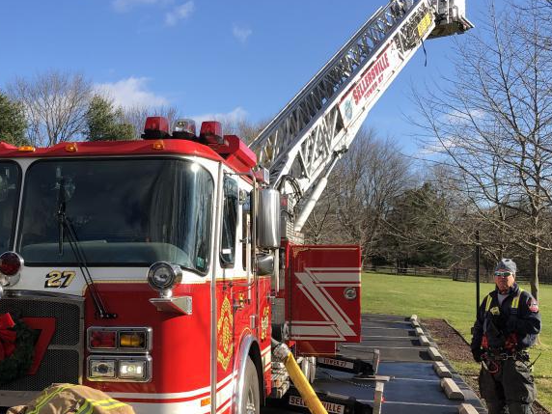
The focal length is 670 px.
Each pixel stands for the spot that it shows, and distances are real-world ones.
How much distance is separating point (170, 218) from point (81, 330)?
35.5 inches

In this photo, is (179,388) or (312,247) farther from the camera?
(312,247)

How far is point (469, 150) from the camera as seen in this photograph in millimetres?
10641

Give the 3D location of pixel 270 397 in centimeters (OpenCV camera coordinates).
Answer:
(-6, 210, 733)

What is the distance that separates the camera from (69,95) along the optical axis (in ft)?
98.1

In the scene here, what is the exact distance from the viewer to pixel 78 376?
13.1 feet

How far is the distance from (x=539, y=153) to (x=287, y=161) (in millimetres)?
3522

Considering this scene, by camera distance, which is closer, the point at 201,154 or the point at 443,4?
the point at 201,154

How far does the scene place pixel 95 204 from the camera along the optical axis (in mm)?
4358

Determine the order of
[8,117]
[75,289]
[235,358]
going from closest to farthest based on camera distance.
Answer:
1. [75,289]
2. [235,358]
3. [8,117]

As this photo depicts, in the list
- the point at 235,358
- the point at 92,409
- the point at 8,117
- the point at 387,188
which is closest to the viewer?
the point at 92,409

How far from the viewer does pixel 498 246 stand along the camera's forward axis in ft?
44.2

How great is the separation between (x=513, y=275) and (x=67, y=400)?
14.5 ft

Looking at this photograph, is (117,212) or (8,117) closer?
(117,212)

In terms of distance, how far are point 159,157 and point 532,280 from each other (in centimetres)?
1297

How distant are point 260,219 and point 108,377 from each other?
1803mm

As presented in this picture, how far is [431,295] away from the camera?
1415 inches

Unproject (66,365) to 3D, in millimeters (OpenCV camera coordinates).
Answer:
(-1300, 978, 4022)

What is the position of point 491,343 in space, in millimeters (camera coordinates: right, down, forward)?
(1956, 1247, 6250)

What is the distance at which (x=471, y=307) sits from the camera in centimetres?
2970

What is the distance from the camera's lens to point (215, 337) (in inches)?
172

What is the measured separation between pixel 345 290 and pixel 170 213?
4517 millimetres

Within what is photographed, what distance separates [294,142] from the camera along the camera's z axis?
1071 cm
